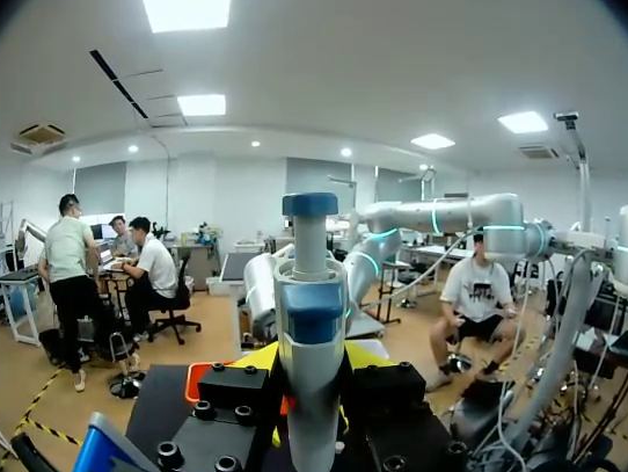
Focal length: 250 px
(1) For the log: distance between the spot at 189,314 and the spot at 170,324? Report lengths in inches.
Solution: Roughly 20.7 inches.
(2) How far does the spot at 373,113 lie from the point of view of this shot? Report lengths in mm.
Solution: 3047 millimeters.
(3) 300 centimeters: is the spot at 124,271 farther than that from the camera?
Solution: no
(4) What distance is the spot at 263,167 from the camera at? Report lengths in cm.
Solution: Estimated at 525.8 centimeters.
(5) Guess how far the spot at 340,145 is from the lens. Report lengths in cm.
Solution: About 444.1 centimeters from the camera.
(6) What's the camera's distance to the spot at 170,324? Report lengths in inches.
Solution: Maybe 84.0 inches.
